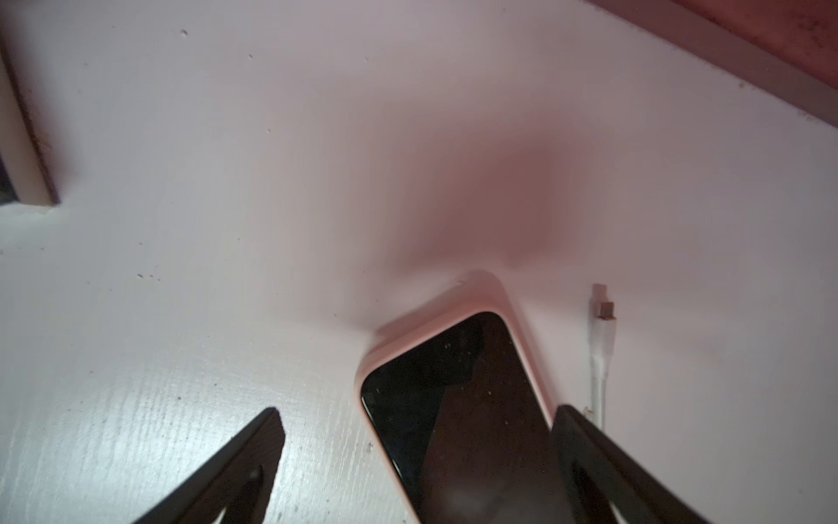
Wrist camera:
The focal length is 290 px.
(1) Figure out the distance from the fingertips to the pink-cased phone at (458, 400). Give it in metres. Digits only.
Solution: 0.05
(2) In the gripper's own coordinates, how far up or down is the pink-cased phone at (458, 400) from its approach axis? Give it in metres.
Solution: down 0.03
